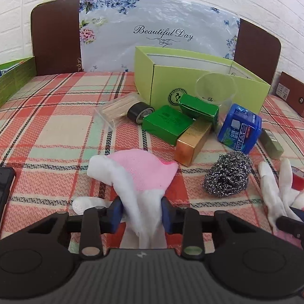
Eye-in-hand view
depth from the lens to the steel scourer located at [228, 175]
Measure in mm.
about 170 mm
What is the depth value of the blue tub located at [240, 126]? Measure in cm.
about 22.4 cm
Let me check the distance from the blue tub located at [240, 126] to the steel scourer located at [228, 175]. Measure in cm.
about 9.4 cm
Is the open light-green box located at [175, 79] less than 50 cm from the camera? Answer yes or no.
yes
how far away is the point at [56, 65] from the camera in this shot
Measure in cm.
about 43.3 cm
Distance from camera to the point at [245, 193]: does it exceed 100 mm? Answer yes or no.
yes
